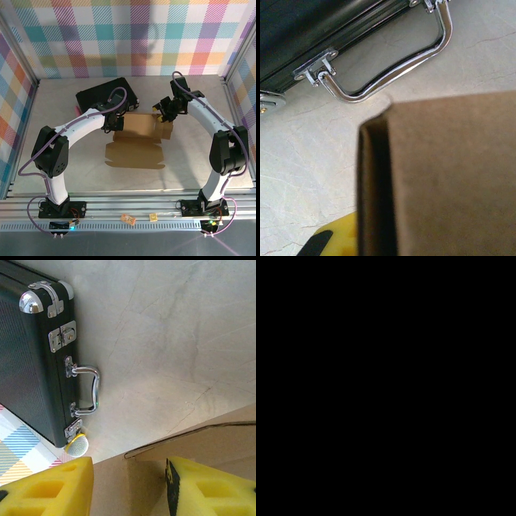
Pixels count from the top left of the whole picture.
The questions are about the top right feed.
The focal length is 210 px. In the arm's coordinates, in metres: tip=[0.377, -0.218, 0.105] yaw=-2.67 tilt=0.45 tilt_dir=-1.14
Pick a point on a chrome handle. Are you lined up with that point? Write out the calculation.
Chrome handle: pixel (395, 75)
Where the gripper would land: (401, 169)
Gap right in the picture ≈ -0.004 m
Gap up in the picture ≈ 0.076 m
Picture right, in the arm's axes = (cos(yaw), sin(yaw)) = (cos(-2.67), sin(-2.67)) = (-0.891, -0.454)
Picture up, in the arm's axes = (-sin(yaw), cos(yaw)) = (0.454, -0.891)
Move = gap right * picture right + gap up * picture up = -0.004 * (-0.891, -0.454) + 0.076 * (0.454, -0.891) = (0.038, -0.066) m
Target = tip + move = (0.377, -0.218) + (0.038, -0.066) = (0.415, -0.284) m
Distance to move = sqrt(0.038^2 + (-0.066)^2) = 0.076 m
Lined up (within 0.02 m)? 0.076 >= 0.02, so no
